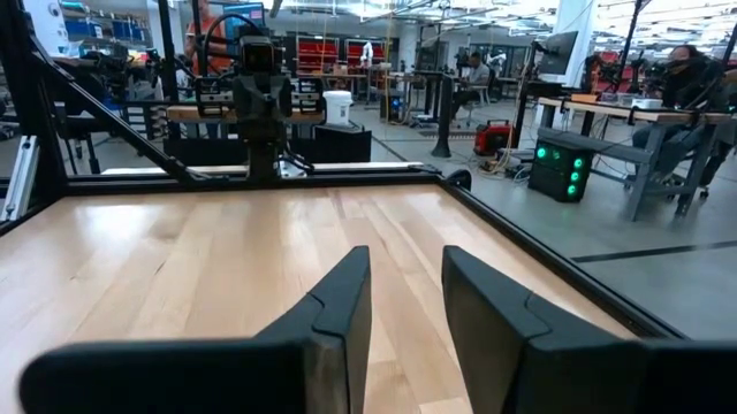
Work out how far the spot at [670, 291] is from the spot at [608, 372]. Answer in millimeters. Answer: Around 2748 mm
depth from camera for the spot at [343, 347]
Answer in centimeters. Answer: Around 6.5 cm
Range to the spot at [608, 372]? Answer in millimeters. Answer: Around 42 mm
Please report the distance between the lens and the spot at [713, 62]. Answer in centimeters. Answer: Around 296.5 cm
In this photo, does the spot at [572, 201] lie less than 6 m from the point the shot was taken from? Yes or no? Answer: Yes
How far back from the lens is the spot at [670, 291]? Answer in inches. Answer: Around 83.7 in
